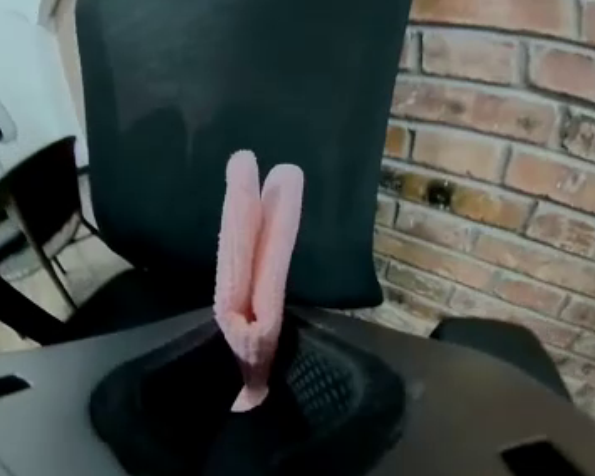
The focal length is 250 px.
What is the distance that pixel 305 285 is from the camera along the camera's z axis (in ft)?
1.236

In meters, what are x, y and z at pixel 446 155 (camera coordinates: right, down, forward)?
(0.193, -0.095, 0.293)

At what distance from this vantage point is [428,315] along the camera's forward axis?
1.535ft

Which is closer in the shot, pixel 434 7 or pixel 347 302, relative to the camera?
pixel 434 7

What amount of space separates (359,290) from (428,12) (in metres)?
0.367

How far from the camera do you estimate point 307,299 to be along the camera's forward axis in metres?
0.387

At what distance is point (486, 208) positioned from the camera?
0.992 ft

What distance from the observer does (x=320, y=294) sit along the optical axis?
378 millimetres

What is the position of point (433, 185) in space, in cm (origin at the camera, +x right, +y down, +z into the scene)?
(18.5, -6.3, 32.4)

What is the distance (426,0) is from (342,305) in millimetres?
418

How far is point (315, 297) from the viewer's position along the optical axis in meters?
0.383

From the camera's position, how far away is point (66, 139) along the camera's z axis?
0.534 m

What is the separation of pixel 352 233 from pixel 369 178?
2.86 inches

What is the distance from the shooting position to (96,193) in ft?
1.255

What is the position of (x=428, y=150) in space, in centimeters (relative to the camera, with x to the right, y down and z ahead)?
(17.2, -10.5, 30.1)

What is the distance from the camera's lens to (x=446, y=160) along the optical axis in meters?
0.296

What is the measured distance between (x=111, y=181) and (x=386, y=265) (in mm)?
509

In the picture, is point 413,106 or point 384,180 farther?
point 384,180

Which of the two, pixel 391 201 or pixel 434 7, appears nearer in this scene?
pixel 434 7

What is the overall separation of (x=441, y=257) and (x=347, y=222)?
0.574 ft

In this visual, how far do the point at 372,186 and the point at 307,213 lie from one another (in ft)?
0.297
